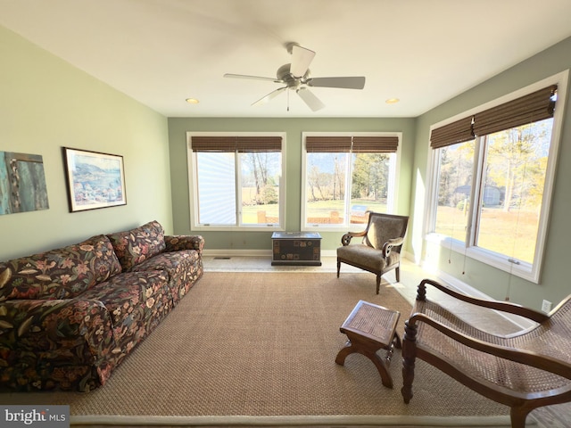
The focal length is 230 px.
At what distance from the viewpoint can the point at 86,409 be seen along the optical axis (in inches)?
54.8

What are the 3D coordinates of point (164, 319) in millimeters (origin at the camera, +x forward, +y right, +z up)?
(2312, -1226, -1072)

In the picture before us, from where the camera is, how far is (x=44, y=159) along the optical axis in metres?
2.06

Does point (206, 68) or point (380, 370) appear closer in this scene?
point (380, 370)

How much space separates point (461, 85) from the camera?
2.74 metres

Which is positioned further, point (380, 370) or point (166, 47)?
point (166, 47)

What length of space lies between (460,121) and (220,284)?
12.6 feet

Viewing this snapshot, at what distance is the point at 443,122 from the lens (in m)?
3.30

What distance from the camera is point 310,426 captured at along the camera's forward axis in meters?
1.32

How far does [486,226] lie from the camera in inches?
107

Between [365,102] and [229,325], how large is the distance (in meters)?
3.39

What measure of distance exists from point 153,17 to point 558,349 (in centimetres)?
336

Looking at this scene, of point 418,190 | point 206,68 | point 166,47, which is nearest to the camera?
point 166,47

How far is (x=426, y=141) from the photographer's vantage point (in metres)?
3.78

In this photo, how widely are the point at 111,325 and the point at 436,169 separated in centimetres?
439

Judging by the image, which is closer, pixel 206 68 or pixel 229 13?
pixel 229 13

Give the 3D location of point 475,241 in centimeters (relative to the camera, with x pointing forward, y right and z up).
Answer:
(289, 240, -34)

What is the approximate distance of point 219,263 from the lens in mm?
3938

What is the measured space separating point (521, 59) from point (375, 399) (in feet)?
10.6

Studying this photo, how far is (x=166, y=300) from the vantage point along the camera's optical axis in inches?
92.0

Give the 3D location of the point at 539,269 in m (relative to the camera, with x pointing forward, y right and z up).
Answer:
(2.06, 2.29, -0.50)

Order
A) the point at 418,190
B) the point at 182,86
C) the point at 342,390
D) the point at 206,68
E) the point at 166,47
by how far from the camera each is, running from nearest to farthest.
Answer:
the point at 342,390 → the point at 166,47 → the point at 206,68 → the point at 182,86 → the point at 418,190

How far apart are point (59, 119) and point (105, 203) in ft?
3.20
